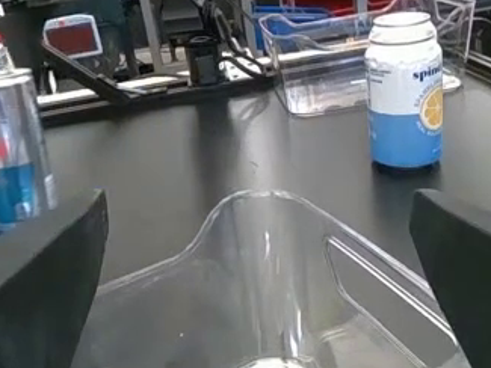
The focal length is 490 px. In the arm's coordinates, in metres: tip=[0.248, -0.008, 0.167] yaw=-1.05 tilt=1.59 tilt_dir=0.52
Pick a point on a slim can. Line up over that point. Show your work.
Slim can: at (20, 181)
Going straight down, the gripper lands: below the image
Error right in the image ≈ -0.185 m
Error up in the image ≈ 0.257 m
Image right, in the arm's axes = (cos(yaw), sin(yaw)) = (cos(-1.05), sin(-1.05)) = (0.498, -0.867)
Image up, in the arm's axes = (-sin(yaw), cos(yaw)) = (0.867, 0.498)
Move = error right × image right + error up × image up = -0.185 × (0.498, -0.867) + 0.257 × (0.867, 0.498) = (0.131, 0.288) m
Goal = tip + move = (0.248, -0.008) + (0.131, 0.288) = (0.379, 0.280) m
Length of the move = √(0.131² + 0.288²) = 0.316 m
Already lined up (within 0.02 m)? 0.316 ≥ 0.02, so no
